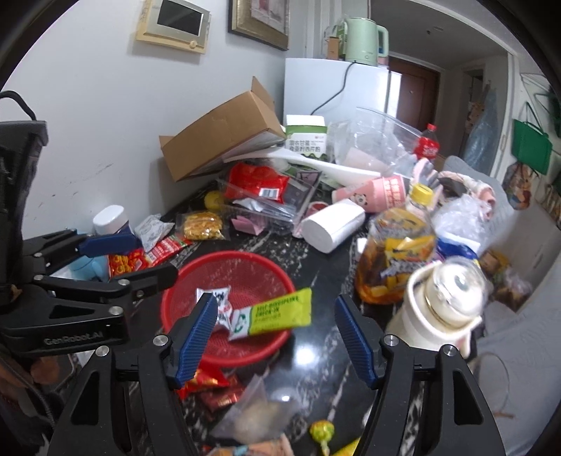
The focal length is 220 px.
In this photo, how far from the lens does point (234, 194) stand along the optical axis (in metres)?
0.469

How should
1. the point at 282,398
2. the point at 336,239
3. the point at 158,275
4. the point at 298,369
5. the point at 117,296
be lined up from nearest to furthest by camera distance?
the point at 117,296 < the point at 158,275 < the point at 282,398 < the point at 298,369 < the point at 336,239

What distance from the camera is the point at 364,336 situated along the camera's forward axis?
0.256 feet

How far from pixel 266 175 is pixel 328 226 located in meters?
0.194

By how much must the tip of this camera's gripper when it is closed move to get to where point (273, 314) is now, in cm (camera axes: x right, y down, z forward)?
(-0.5, 5.5, 12.3)

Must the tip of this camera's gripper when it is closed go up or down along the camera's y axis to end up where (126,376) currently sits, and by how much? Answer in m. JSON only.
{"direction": "down", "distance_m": 0.018}

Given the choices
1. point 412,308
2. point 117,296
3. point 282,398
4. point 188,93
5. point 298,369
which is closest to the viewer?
point 117,296

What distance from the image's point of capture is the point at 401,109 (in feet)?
8.680

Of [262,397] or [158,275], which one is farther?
[262,397]

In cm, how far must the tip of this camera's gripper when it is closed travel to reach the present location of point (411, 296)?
14.8

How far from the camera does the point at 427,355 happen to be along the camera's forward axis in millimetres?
64

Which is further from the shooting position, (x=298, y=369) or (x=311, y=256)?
(x=311, y=256)

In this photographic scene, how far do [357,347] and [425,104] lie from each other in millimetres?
3970

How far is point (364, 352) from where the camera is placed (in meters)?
0.072

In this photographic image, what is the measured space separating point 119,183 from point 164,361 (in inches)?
18.22

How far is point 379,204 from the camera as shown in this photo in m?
0.445

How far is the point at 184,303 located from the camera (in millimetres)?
288

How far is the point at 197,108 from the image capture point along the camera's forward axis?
513 mm

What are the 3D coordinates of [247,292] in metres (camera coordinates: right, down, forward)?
(-0.046, 0.083, 0.335)

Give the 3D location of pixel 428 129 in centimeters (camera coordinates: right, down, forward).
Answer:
(54.9, -39.5, 55.7)

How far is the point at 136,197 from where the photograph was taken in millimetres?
431

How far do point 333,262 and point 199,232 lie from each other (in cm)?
27.4

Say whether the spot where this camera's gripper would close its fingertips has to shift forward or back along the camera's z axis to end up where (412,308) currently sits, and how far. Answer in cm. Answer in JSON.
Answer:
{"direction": "forward", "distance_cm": 4.6}

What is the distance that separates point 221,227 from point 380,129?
45.5 cm

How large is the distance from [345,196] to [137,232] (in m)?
0.480

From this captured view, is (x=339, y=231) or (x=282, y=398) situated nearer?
(x=282, y=398)

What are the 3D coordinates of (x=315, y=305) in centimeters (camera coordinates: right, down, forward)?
(6.2, 10.4, 32.7)
